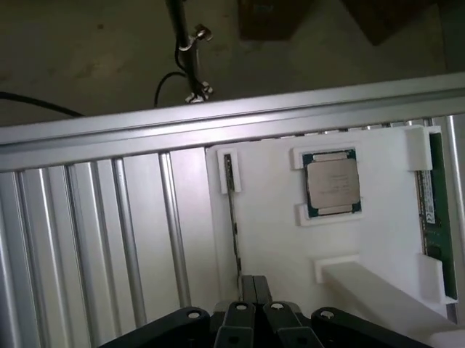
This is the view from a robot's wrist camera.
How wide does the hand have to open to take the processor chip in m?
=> In reality, the processor chip is 0.043 m wide.
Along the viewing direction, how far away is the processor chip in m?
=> The distance from the camera to the processor chip is 0.233 m.
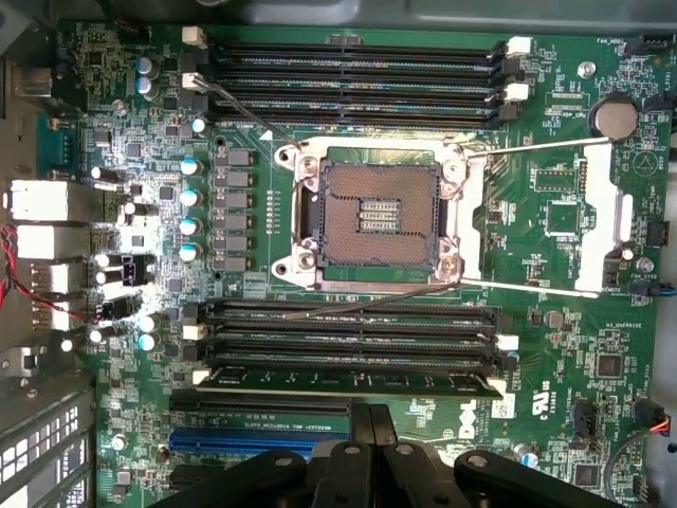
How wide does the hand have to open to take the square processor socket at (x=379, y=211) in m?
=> In reality, the square processor socket at (x=379, y=211) is 0.058 m wide.
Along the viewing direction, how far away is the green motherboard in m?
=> The distance from the camera to the green motherboard is 0.211 m.
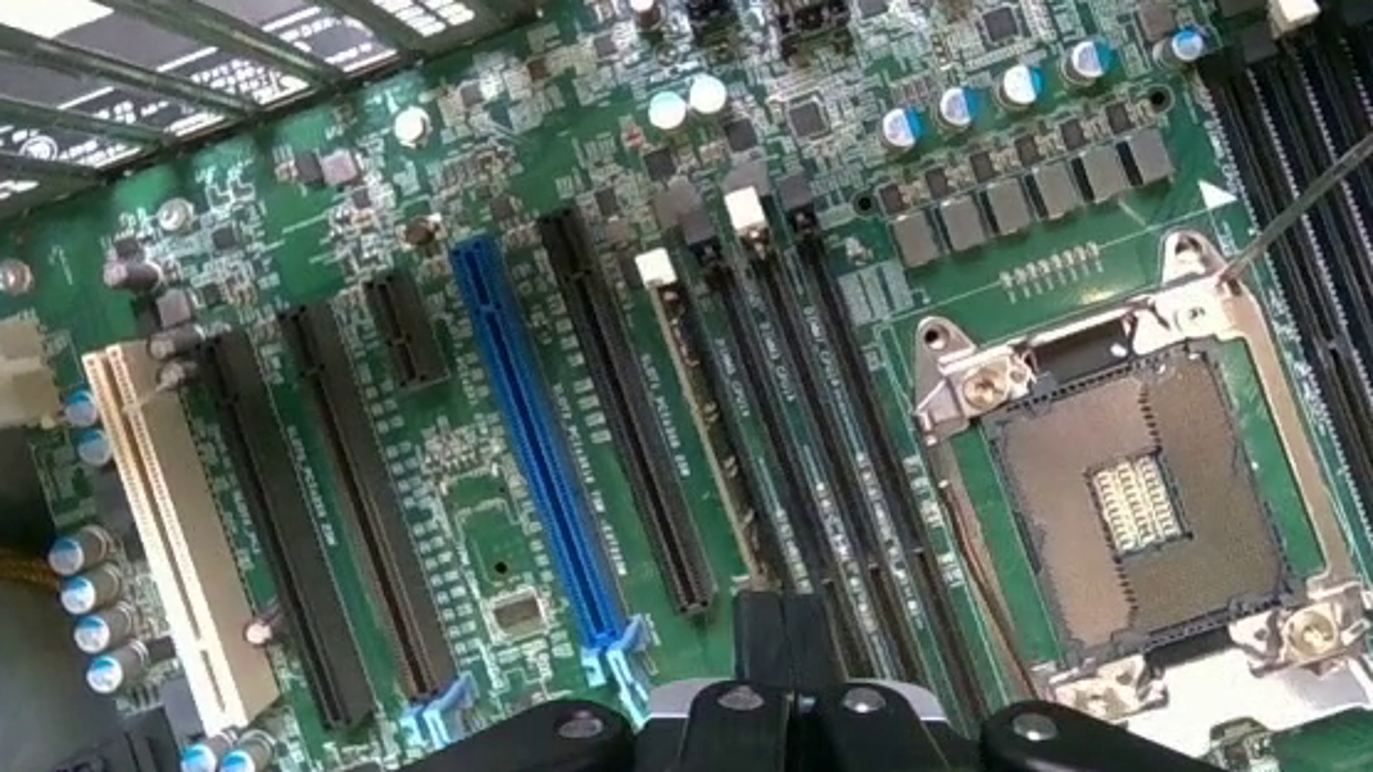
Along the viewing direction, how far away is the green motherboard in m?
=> The distance from the camera to the green motherboard is 0.217 m.
